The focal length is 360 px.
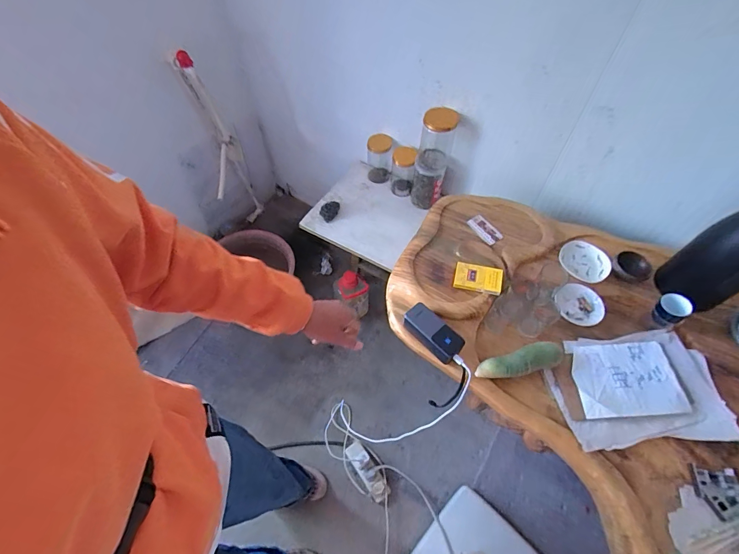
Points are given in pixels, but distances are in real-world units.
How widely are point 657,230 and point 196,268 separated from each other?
1082 mm

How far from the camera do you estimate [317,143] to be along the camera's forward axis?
1.44 meters

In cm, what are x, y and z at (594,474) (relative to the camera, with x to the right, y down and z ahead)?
(42.1, 36.9, 68.2)

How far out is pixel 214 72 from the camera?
4.565 ft

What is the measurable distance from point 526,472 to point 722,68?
46.34 inches

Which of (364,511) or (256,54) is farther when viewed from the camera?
(256,54)

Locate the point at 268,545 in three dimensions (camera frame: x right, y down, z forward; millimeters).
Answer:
(-291, 777, 1053)

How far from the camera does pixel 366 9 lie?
3.029 feet

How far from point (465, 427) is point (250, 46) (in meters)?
1.53

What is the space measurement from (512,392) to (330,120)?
1.09m

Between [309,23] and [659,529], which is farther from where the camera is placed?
[309,23]

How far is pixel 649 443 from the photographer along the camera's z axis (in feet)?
2.27

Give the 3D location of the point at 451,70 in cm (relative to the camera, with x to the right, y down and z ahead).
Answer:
(20.7, -52.0, 91.7)

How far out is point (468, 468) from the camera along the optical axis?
1.22m

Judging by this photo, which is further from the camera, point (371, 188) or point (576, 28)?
point (371, 188)

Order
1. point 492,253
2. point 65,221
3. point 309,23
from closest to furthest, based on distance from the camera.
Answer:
point 65,221, point 492,253, point 309,23

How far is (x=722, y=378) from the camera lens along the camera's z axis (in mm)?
744

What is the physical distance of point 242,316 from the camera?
48.8cm

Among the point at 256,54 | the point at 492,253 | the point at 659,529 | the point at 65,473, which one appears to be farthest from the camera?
the point at 256,54

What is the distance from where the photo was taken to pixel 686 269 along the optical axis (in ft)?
2.46

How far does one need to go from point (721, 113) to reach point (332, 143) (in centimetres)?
109.9

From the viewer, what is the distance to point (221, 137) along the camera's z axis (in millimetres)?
1351

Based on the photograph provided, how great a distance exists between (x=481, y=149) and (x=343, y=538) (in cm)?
126.2
